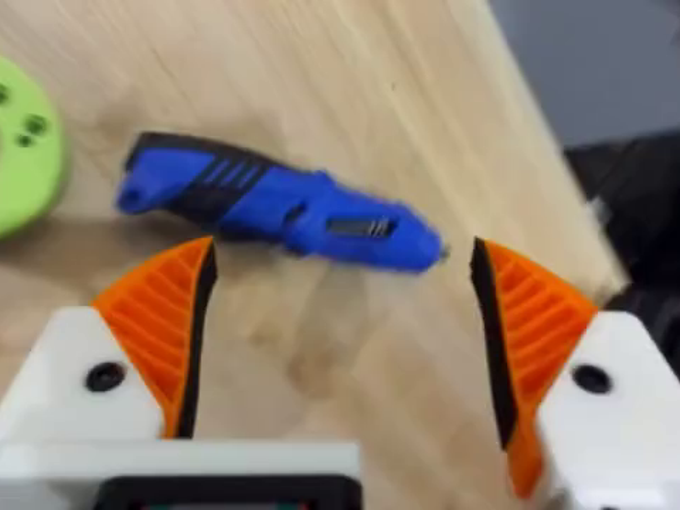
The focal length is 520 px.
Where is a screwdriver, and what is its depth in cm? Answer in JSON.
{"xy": [274, 213], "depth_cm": 29.3}
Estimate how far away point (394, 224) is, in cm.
33.1
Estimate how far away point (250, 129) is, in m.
0.328
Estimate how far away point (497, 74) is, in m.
0.441
